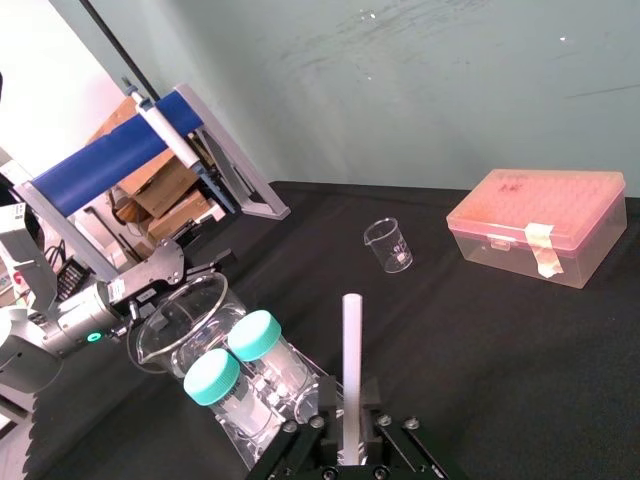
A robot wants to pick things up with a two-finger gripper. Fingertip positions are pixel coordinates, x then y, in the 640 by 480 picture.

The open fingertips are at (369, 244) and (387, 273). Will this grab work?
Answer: Yes

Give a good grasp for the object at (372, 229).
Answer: [[365, 263], [415, 237]]

